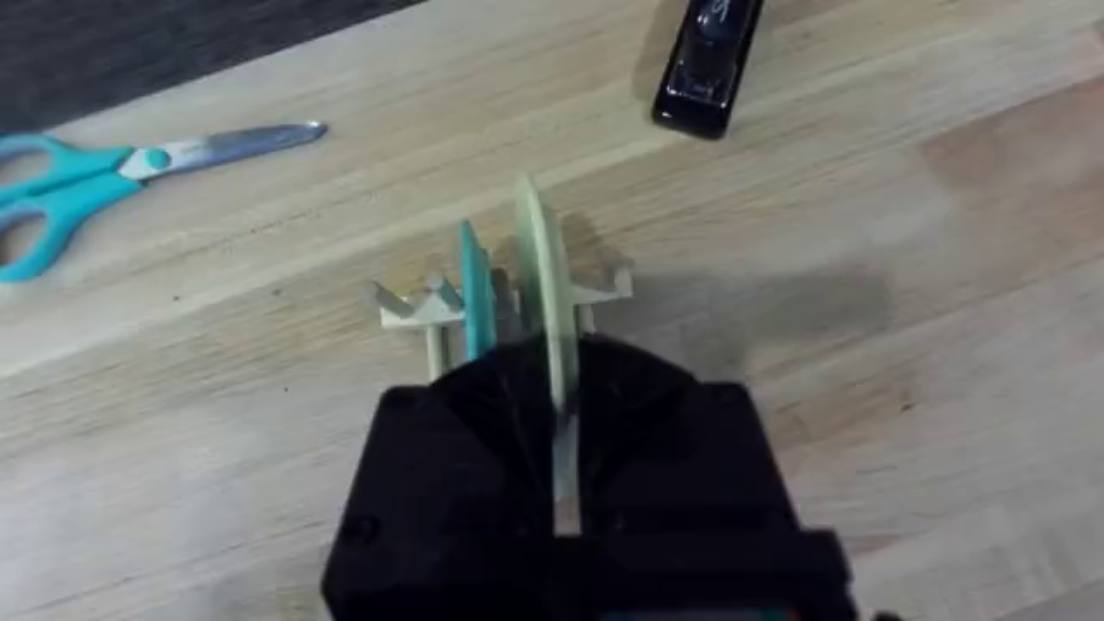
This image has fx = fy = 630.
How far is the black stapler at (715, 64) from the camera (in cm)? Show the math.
Physical span ≈ 4.1 cm
Edges: (672, 51), (743, 73)
Span in the image = √((743 - 672)² + (73 - 51)²) = 74 px
Depth = focal length × physical span / span in the image = 630 × 4.1 / 74 = 34.9 cm
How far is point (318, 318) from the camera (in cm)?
33.0
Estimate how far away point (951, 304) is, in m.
0.32
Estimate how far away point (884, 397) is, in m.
0.32
